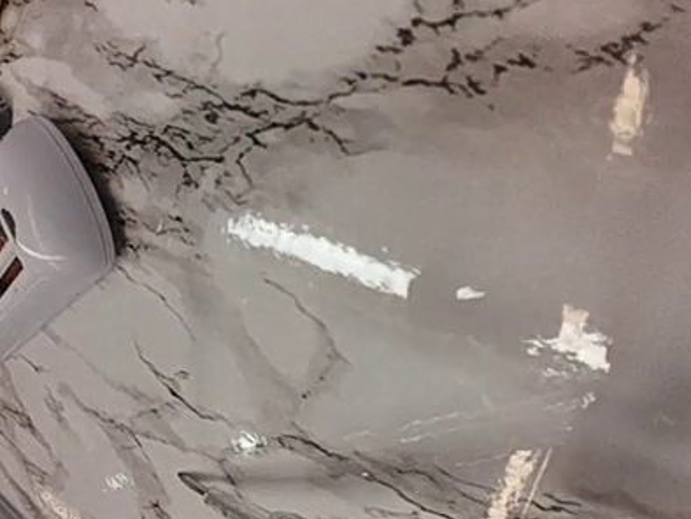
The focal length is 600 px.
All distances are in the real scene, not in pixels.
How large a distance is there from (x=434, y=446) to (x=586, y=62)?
0.255 ft

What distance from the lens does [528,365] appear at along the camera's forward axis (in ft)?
0.323

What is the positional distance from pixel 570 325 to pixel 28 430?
0.244 meters

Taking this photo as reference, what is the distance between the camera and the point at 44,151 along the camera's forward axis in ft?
0.436

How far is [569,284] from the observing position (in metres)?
0.090

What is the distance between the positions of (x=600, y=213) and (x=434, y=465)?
2.49 inches

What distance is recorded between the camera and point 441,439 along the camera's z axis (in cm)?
11.5

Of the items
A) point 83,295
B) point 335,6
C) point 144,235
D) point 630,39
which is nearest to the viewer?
point 630,39

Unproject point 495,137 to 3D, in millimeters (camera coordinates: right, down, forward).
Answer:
(23, -18, 88)

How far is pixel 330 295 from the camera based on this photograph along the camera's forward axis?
11.6cm

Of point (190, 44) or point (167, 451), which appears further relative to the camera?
point (167, 451)

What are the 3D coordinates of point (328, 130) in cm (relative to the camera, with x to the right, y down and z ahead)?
(-0.3, -2.2, 10.2)

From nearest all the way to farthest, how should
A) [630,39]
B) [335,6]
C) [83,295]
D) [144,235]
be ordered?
1. [630,39]
2. [335,6]
3. [144,235]
4. [83,295]

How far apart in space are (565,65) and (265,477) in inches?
4.87

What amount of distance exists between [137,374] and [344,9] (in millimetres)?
121

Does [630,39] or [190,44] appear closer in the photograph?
[630,39]

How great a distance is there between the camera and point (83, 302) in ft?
0.554

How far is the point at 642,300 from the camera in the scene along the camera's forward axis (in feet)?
0.276

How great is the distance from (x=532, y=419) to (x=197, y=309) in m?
0.080

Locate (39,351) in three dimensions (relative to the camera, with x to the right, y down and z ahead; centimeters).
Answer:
(-11.2, 3.4, 20.0)

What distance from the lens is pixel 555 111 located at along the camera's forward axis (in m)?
0.081

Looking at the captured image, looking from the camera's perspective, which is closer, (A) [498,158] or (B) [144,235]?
(A) [498,158]

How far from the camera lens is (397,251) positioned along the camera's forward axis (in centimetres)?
10.4
